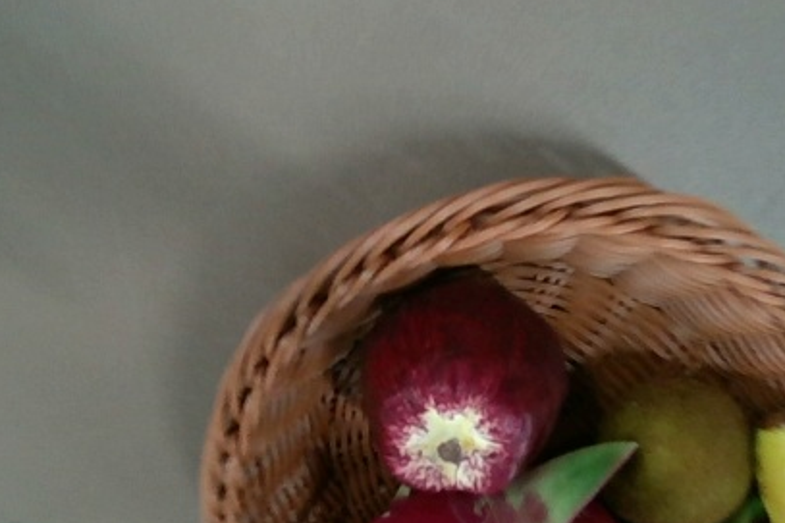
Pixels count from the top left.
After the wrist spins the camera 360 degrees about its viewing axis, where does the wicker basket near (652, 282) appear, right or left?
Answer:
right
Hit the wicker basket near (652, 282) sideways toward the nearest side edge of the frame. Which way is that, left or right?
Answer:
right
